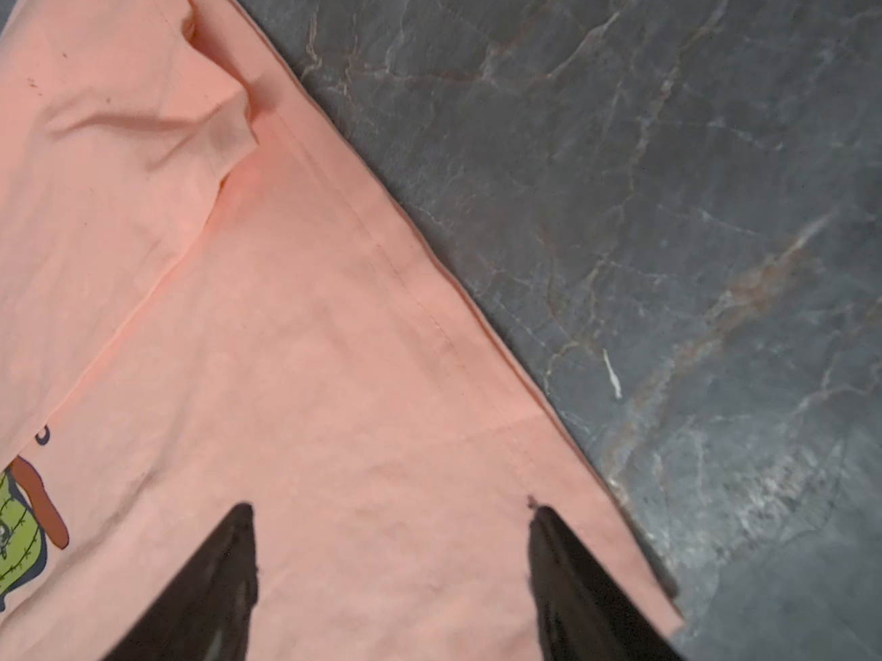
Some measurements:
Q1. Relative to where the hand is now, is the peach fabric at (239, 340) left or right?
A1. Left.

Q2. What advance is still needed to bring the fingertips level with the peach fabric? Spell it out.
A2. Ten centimetres.

